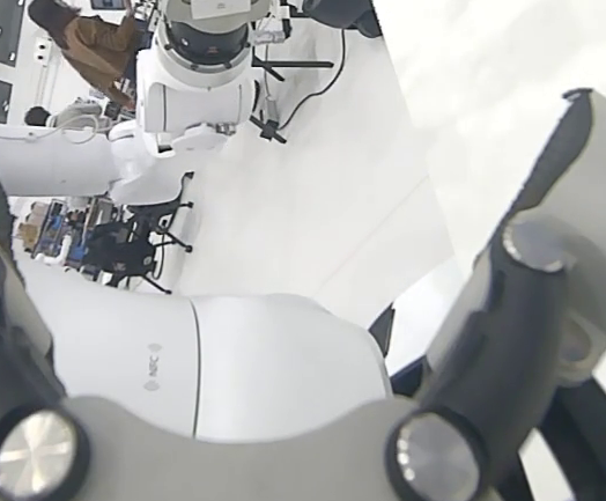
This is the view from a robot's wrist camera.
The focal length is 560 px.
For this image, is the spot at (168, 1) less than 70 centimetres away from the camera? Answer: Yes.
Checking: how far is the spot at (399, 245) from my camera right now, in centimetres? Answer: Approximately 167.5 centimetres.
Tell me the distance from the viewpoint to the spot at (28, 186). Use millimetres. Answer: Approximately 603 millimetres.
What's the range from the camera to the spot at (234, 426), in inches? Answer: Approximately 18.2 inches.
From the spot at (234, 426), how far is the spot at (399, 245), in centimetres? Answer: Approximately 127.5 centimetres.
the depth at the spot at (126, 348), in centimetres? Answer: Approximately 47.1 centimetres.
